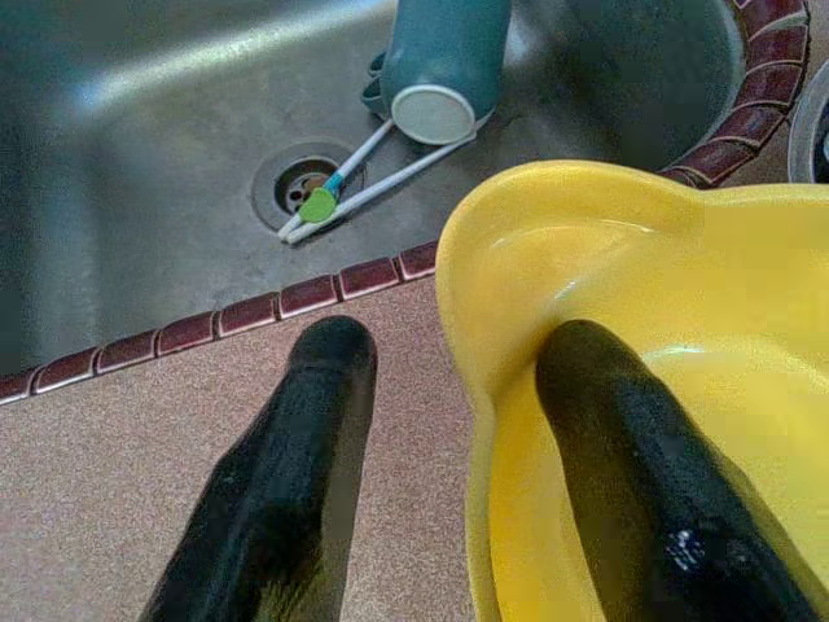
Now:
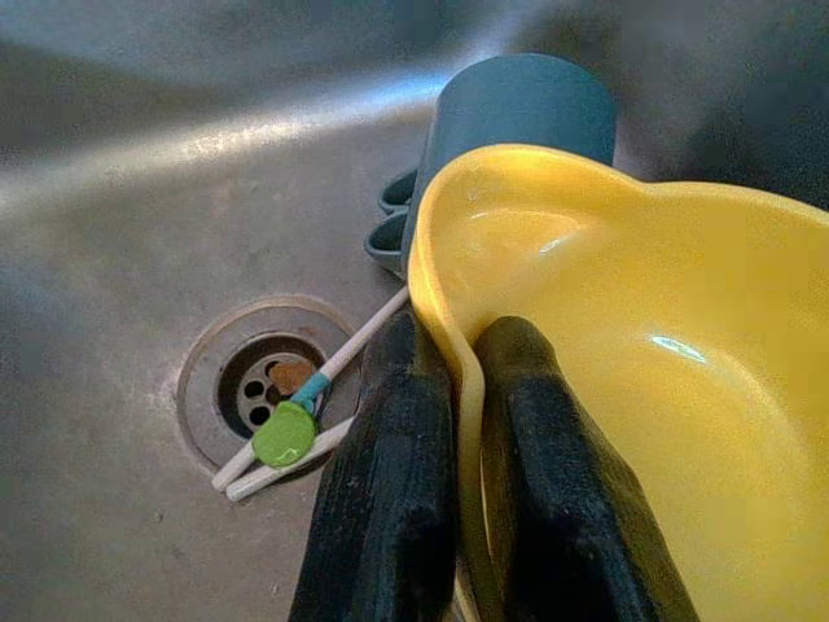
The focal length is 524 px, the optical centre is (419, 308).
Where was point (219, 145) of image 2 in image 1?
[260, 43]
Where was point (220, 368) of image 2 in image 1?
[275, 180]
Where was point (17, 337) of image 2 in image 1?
[146, 172]
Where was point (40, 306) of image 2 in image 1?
[157, 153]
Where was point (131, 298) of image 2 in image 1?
[213, 145]
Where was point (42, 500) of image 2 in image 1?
[178, 255]
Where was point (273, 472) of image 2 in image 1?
[314, 225]
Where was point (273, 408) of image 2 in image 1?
[309, 198]
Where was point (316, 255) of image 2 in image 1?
[328, 109]
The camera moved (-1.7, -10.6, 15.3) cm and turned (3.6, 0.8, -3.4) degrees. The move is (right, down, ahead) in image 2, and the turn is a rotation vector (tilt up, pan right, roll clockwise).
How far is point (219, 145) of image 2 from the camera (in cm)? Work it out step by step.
In image 1: (260, 43)
Lens distortion: small
Without the rotation = (260, 43) rotated by (-3.6, -0.8, 3.4) degrees = (271, 73)
Disparity in y = 73 - 145 = -72 px
Pixels from centre = 73 - 308 = -235 px
Depth = (focal length * move down - pixels from centre * move ahead) / disparity = (524 * (-10.6) - (-235) * 15.3) / (-72) = (-5554.4 - (-3595.5)) / (-72) = -1958.9 / (-72) = 27.2 cm
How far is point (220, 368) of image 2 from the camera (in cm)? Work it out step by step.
In image 1: (275, 180)
Lens distortion: small
Without the rotation = (275, 180) rotated by (-3.6, -0.8, 3.4) degrees = (276, 206)
Disparity in y = 206 - 368 = -162 px
Pixels from centre = 206 - 308 = -102 px
Depth = (focal length * move down - pixels from centre * move ahead) / disparity = (524 * (-10.6) - (-102) * 15.3) / (-162) = (-5554.4 - (-1560.6)) / (-162) = -3993.8 / (-162) = 24.7 cm
